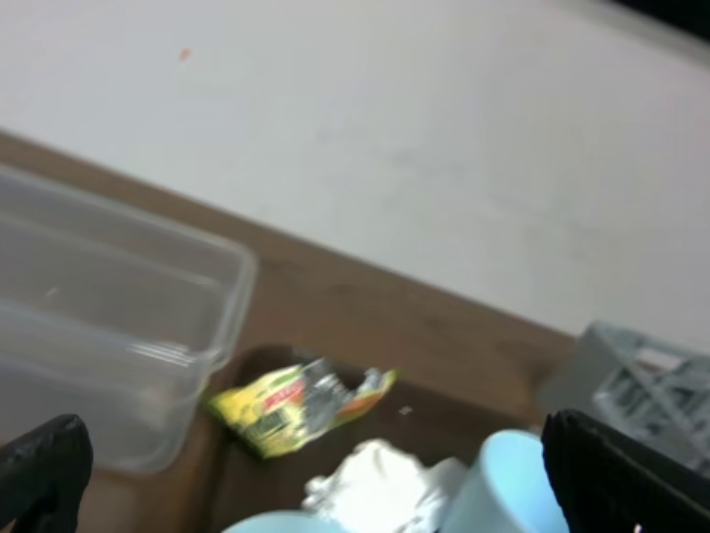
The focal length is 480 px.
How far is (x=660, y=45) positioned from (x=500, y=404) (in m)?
0.424

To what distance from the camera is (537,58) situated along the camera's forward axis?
0.542 metres

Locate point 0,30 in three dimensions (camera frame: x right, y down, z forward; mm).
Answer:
(-415, -277, 527)

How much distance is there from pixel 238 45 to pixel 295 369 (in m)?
0.385

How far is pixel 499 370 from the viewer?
0.529 metres

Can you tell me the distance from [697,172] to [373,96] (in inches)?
15.59

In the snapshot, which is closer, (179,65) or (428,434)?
(428,434)

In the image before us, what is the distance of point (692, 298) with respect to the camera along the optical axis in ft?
2.187

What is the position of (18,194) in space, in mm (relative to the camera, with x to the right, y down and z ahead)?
(-229, -49, 308)

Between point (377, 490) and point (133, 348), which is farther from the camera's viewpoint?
point (377, 490)

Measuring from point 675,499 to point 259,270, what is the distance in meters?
0.472

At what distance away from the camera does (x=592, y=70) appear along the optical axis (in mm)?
549

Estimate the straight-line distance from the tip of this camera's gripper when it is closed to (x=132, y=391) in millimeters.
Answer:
172

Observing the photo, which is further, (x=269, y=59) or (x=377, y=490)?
(x=269, y=59)

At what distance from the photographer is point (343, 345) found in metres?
0.453

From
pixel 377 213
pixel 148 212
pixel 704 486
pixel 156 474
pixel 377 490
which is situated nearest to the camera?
pixel 704 486

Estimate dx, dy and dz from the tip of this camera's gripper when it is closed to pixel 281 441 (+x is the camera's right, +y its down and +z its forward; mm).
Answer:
(-39, 79, 210)

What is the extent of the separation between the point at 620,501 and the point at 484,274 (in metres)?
0.592

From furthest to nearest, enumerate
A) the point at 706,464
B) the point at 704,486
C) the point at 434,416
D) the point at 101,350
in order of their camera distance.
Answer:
the point at 434,416 > the point at 706,464 > the point at 101,350 > the point at 704,486

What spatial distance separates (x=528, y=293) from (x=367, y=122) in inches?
12.43

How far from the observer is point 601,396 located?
0.427 metres

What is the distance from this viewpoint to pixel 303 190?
1.985ft

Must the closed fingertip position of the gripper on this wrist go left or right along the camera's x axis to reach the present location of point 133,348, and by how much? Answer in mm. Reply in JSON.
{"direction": "left", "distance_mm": 93}

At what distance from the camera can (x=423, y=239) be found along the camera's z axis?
63.1 centimetres

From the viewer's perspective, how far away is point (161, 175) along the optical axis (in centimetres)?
59.9

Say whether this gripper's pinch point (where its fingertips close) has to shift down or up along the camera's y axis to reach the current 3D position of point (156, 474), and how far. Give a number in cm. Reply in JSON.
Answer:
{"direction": "down", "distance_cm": 8.3}

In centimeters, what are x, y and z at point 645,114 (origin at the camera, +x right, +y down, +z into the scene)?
(33.0, -17.3, 57.0)
